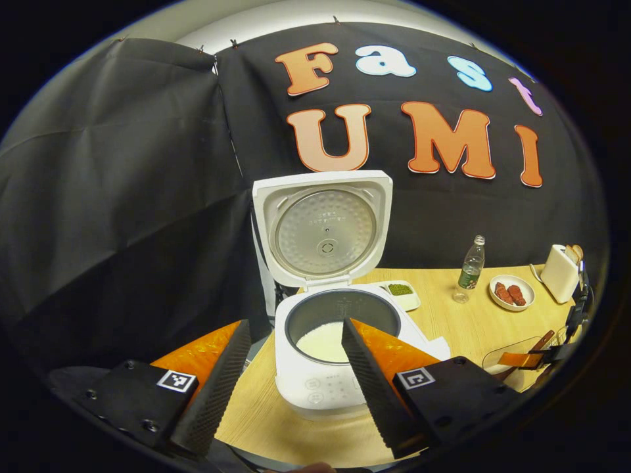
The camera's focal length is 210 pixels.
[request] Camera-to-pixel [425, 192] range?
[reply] approx. 67.2 centimetres
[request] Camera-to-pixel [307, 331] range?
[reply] approx. 43.7 centimetres
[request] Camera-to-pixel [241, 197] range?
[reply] approx. 99.5 centimetres
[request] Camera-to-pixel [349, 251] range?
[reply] approx. 43.6 centimetres
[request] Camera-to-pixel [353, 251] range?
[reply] approx. 43.8 centimetres
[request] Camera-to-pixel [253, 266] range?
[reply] approx. 112.3 centimetres
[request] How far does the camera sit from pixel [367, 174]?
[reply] approx. 34.6 centimetres
